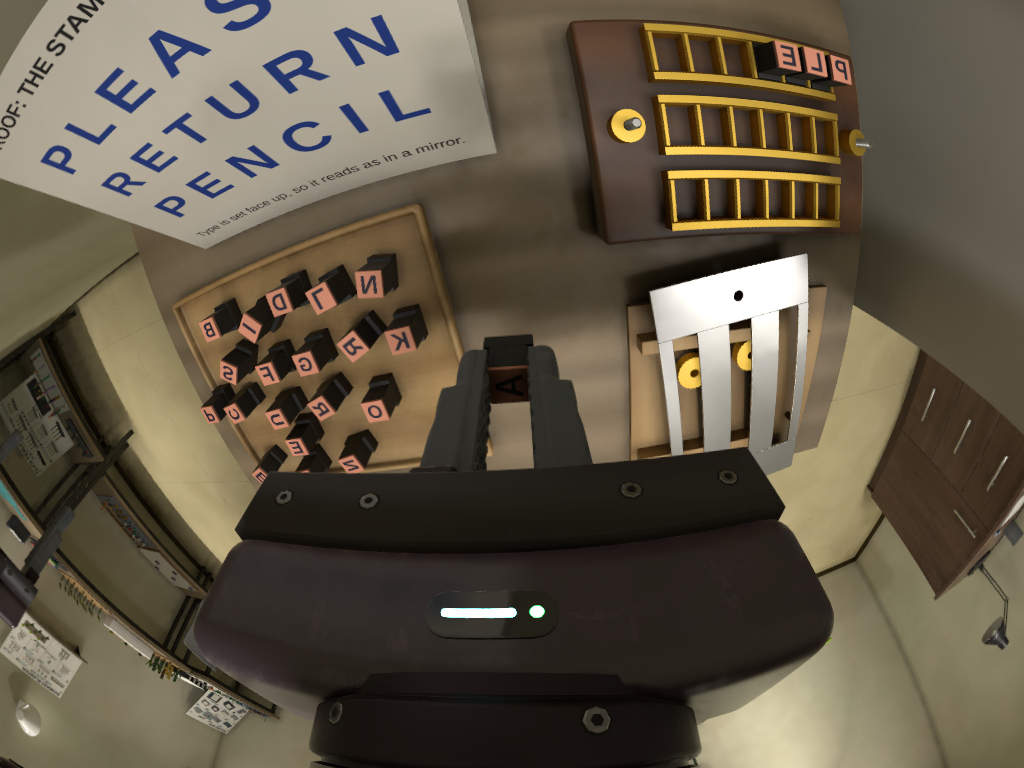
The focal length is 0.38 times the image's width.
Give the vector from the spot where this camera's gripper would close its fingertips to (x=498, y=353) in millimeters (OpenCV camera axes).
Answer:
(-4, -6, -2)

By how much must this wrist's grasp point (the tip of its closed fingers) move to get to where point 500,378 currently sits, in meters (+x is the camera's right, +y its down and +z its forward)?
(-0.003, 0.004, -0.012)

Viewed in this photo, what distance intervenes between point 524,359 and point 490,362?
0.013 metres

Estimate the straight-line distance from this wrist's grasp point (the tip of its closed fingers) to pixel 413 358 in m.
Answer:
0.121

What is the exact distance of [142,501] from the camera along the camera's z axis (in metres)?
1.611

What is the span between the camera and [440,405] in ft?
0.405

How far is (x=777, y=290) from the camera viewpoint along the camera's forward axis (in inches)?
8.52

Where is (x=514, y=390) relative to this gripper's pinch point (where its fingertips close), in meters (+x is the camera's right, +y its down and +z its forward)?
(0.002, 0.009, -0.009)

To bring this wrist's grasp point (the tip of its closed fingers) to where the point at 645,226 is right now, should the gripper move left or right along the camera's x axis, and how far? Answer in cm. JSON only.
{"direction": "right", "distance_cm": 7.6}

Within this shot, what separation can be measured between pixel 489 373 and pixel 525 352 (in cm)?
1.9

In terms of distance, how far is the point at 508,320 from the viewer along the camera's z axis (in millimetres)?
255

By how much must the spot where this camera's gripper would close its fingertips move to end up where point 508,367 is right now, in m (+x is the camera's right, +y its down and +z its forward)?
(0.000, 0.000, -0.013)

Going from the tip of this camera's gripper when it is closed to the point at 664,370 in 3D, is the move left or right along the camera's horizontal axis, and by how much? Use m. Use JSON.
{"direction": "right", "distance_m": 0.102}

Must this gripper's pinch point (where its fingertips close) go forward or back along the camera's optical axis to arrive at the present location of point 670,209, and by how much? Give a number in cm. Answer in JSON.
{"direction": "forward", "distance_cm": 2.2}

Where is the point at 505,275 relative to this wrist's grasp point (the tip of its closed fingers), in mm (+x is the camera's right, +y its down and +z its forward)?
(-3, -61, 76)

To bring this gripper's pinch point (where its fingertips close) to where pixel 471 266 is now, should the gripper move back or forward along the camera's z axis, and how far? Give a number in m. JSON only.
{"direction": "forward", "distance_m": 0.073}

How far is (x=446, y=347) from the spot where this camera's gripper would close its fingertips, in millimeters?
107

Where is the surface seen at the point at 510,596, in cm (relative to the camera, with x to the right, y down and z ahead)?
(0.0, 3.1, 5.1)

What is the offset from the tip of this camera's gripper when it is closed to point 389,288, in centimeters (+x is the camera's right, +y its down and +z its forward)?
(-7.0, -5.0, 5.5)

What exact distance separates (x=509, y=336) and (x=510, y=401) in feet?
0.111
